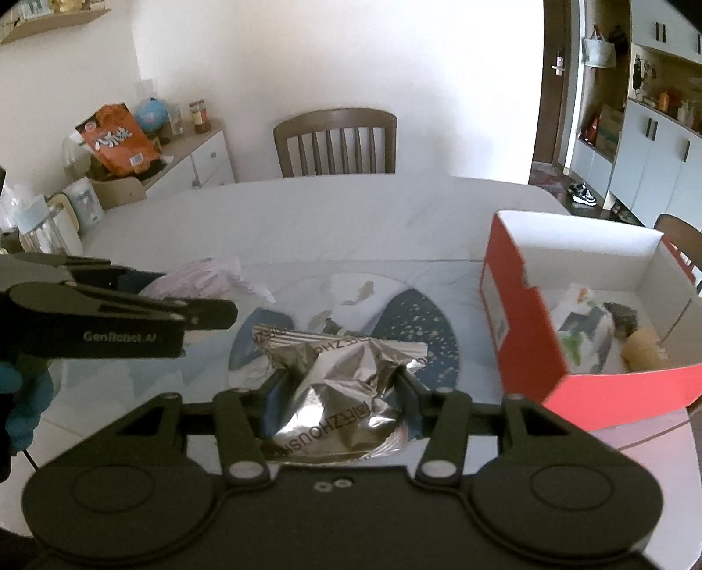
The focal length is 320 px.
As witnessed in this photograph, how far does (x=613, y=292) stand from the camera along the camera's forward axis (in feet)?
1.095

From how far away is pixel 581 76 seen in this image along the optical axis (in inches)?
62.49

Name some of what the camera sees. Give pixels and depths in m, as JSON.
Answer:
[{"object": "sideboard", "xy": [193, 162], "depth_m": 0.895}, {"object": "red open box", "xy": [522, 325], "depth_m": 0.234}, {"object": "wooden chair", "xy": [336, 143], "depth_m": 1.085}, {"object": "crinkled silver foil packet", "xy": [342, 390], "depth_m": 0.116}]

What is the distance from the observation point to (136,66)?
84.0 cm

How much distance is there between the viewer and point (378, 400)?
11.6cm

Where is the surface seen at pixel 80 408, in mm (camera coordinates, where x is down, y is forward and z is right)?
(126, 277, -309)

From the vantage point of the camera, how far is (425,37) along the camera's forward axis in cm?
80.8

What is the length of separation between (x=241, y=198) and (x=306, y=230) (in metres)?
0.199

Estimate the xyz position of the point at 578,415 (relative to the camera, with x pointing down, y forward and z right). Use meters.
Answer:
(0.088, 0.195, 0.182)

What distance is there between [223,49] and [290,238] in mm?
960

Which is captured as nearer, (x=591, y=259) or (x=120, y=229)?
(x=591, y=259)

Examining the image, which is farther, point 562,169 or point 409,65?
point 562,169

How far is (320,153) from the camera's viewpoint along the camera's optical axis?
1.103 meters

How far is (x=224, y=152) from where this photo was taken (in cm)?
109.9

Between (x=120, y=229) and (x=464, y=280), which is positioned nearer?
(x=464, y=280)

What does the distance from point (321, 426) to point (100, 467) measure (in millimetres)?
78

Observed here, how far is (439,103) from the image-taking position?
97.9 centimetres

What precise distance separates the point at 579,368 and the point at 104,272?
38.9 centimetres
